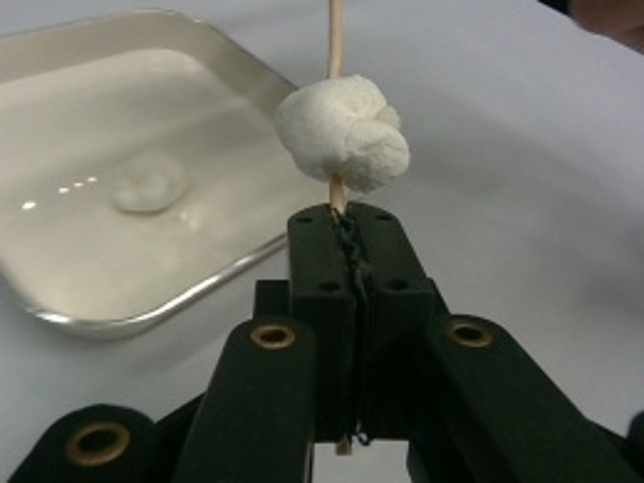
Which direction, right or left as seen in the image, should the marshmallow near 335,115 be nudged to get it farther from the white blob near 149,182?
right

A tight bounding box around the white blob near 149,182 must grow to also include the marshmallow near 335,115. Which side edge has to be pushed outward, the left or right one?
right

